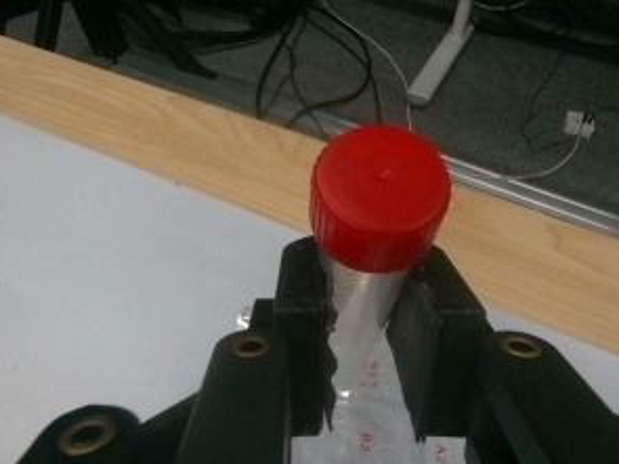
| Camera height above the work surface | 9 inches |
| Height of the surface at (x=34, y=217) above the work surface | 0 inches |
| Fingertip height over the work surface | 5 inches |
